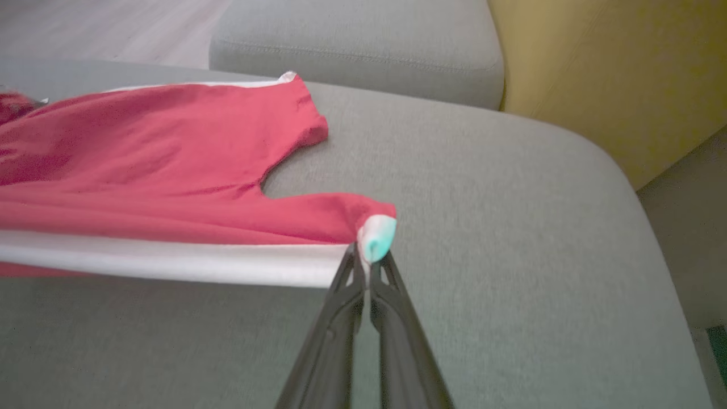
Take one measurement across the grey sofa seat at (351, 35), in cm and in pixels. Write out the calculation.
Physical size ≈ 52.1 cm
Opposite edges: (221, 17), (501, 56)
Size in the image = √((501 - 221)² + (56 - 17)²) = 283 px
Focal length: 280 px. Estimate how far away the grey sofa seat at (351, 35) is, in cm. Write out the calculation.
Distance from the camera = focal length · physical size / size in the image = 280 · 52.1 / 283 = 51.5 cm
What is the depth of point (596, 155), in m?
0.350
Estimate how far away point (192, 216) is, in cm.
20.1
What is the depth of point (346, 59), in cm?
47.7
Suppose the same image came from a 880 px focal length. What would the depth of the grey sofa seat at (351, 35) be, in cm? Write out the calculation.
Distance from the camera = focal length · physical size / size in the image = 880 · 52.1 / 283 = 162.0 cm
